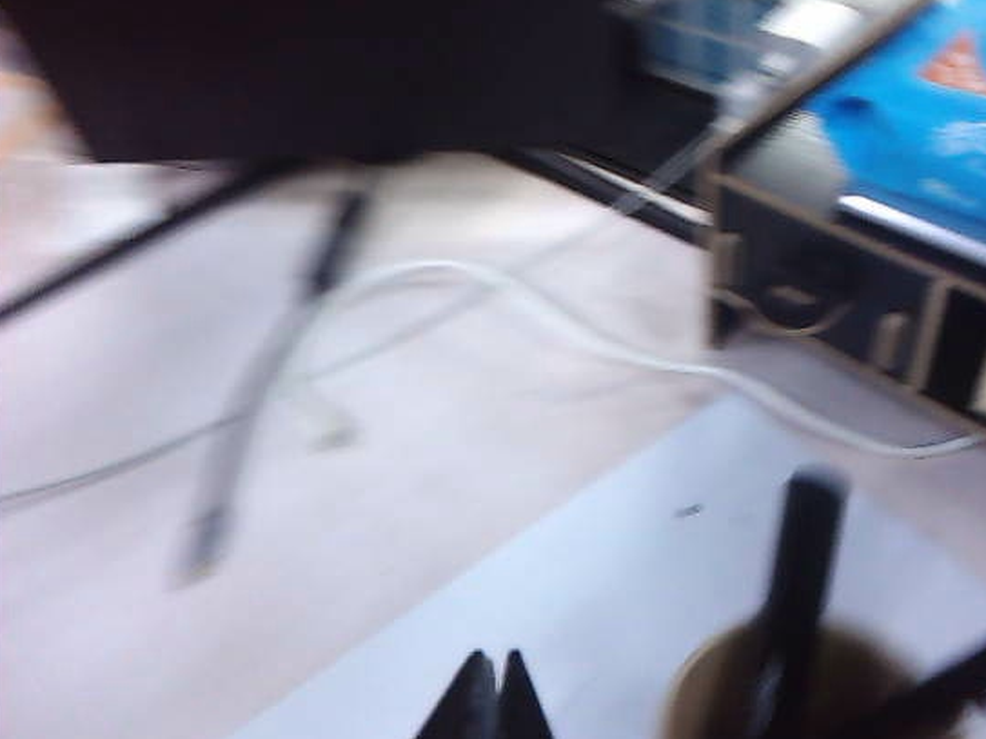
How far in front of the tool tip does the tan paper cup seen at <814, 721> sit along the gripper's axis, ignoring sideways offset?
8.5 cm
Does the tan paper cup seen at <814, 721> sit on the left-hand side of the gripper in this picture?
No
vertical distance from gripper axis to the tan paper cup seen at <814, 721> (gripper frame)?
Down by 13.5 cm
